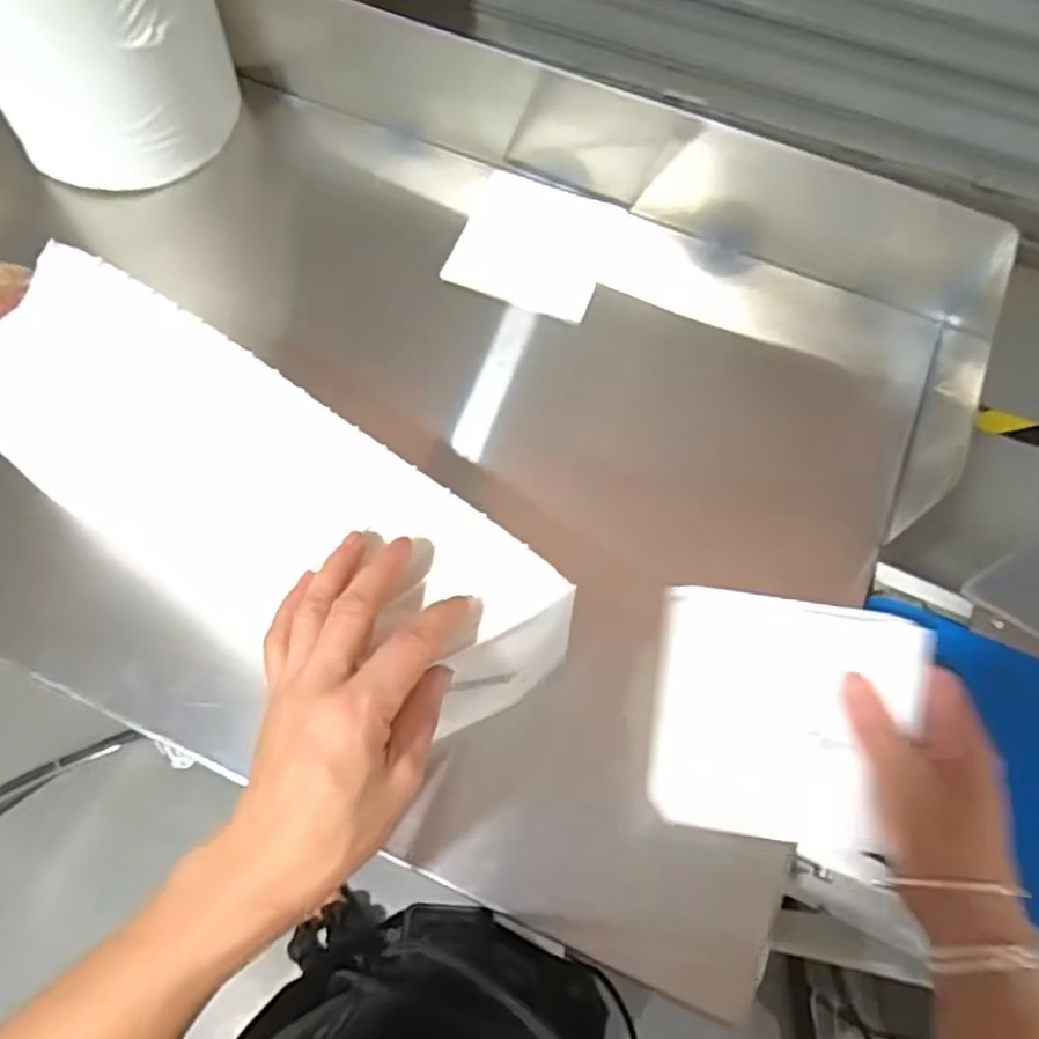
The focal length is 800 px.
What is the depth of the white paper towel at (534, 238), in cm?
63.0
